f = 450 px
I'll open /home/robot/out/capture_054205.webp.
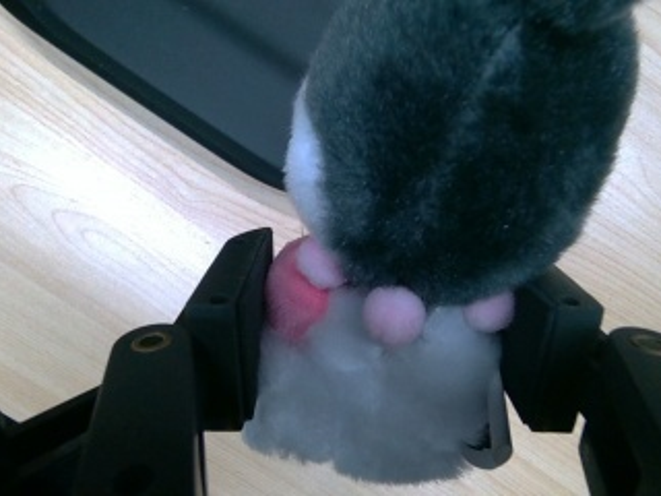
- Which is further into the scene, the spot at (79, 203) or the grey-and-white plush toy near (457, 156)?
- the spot at (79, 203)
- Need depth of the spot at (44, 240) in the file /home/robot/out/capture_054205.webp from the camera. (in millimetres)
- 286mm
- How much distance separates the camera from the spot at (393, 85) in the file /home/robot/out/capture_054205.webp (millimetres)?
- 63mm
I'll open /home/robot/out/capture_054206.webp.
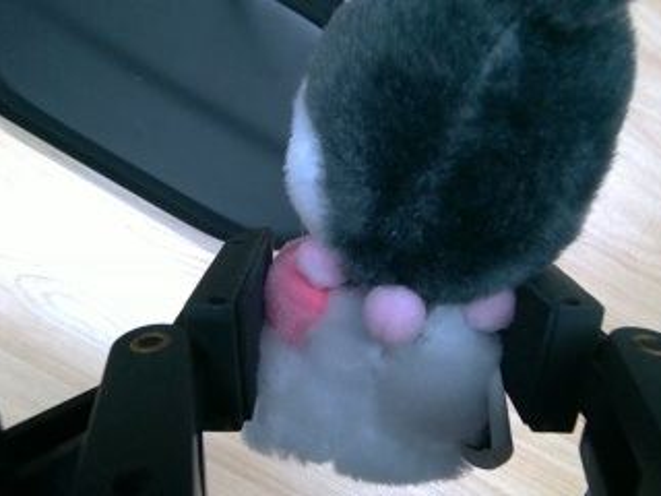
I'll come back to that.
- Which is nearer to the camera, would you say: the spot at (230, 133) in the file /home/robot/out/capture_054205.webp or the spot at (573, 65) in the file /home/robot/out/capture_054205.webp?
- the spot at (573, 65) in the file /home/robot/out/capture_054205.webp
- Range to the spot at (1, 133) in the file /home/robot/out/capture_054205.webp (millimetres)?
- 278mm
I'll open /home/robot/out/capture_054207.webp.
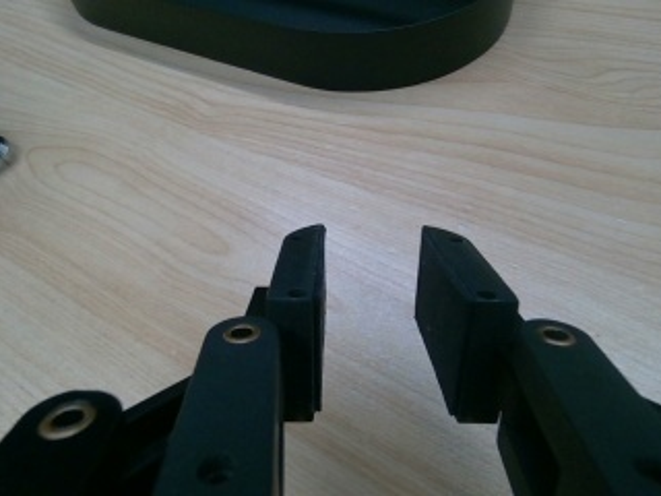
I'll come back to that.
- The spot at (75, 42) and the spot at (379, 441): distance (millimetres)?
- 281mm
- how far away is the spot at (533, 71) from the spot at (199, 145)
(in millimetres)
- 157mm
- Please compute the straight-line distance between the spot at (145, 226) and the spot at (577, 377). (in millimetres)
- 162mm
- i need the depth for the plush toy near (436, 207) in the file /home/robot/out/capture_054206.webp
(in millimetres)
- 72mm
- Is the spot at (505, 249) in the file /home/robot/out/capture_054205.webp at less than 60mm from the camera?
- nope
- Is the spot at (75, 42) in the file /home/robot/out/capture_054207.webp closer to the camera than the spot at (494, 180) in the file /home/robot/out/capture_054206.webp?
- nope
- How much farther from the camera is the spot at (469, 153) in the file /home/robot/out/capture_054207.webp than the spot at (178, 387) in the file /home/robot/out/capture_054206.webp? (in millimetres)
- 120mm
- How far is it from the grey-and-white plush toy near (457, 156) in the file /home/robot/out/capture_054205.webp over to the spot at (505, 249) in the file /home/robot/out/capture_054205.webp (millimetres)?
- 18mm
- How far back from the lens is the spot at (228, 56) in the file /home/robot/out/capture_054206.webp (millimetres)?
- 277mm
